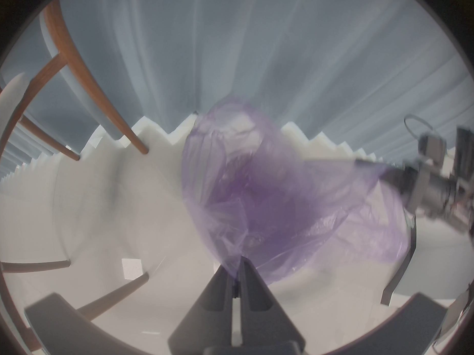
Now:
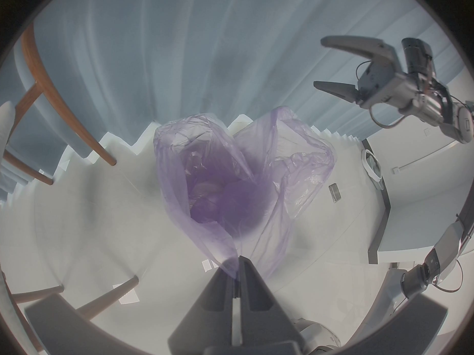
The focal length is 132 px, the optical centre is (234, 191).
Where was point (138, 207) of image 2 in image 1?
[164, 203]
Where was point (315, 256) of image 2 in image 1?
[333, 289]
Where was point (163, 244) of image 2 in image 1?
[182, 248]
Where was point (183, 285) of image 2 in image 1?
[193, 292]
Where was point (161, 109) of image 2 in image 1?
[207, 101]
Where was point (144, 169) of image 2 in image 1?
[177, 163]
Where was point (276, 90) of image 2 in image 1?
[335, 103]
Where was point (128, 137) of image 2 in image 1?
[166, 124]
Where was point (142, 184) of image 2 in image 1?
[173, 179]
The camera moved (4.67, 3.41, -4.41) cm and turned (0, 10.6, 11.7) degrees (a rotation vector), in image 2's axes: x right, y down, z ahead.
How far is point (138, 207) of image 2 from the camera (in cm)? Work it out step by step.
In image 1: (164, 203)
Lens distortion: too large to triangulate
Depth by eye ≈ 38.1 cm
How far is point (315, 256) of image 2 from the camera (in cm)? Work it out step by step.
In image 1: (333, 289)
Lens distortion: too large to triangulate
Depth by eye ≈ 56.0 cm
